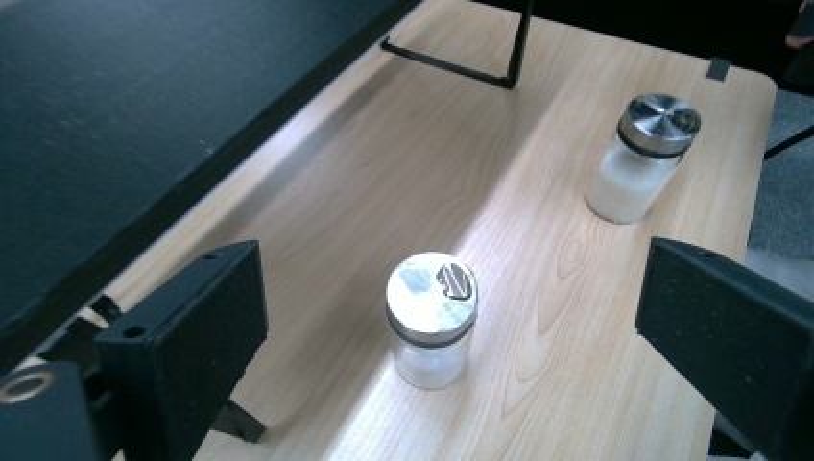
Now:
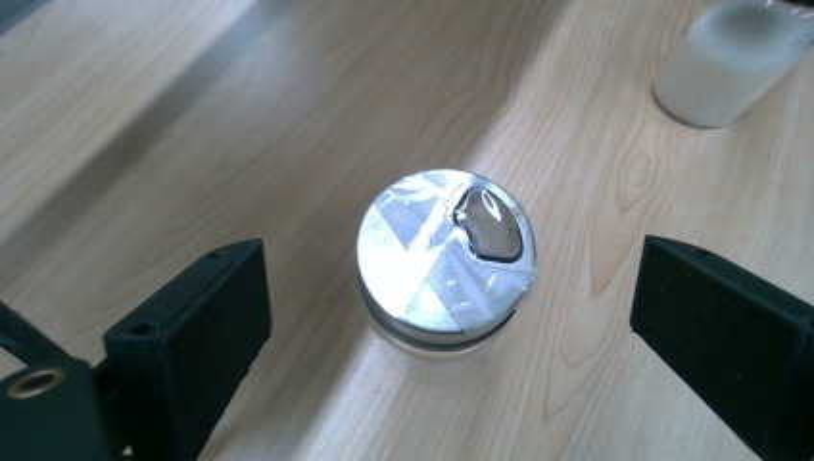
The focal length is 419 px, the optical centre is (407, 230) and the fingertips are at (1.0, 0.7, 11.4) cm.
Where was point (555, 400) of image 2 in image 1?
[511, 403]
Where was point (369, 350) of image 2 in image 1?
[387, 368]
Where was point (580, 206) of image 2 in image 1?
[532, 276]
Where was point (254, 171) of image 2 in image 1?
[312, 248]
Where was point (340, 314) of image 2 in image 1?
[369, 343]
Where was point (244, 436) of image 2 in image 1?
[304, 422]
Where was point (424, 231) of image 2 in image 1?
[422, 284]
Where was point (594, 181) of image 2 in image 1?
[542, 259]
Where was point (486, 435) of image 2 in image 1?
[463, 425]
